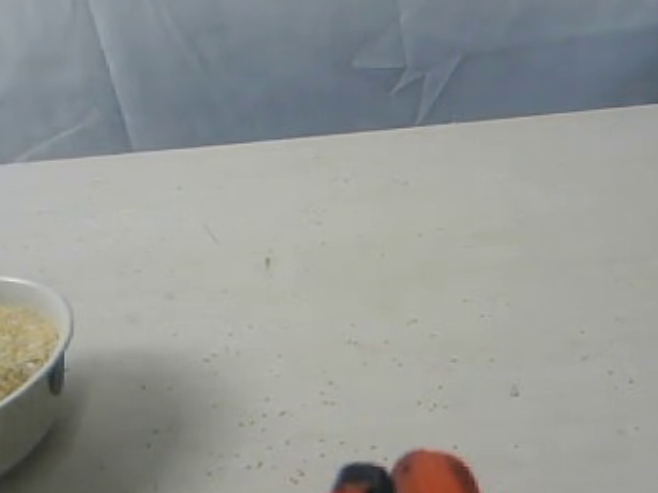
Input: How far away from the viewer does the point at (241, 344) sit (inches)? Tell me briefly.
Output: The point at (241, 344) sits 18.2 in from the camera.
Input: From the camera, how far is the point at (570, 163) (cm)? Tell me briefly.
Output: Seen from the camera, the point at (570, 163) lies at a depth of 59.5 cm.
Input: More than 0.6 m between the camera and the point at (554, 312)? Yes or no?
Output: no
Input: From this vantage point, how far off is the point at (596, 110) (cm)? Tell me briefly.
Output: The point at (596, 110) sits 68.4 cm from the camera.
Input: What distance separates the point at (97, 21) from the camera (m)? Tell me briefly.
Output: The camera sees the point at (97, 21) at a depth of 0.721 m.
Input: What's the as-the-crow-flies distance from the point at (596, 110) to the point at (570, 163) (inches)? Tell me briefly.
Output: The 3D distance between the point at (596, 110) and the point at (570, 163) comes to 4.3 in.
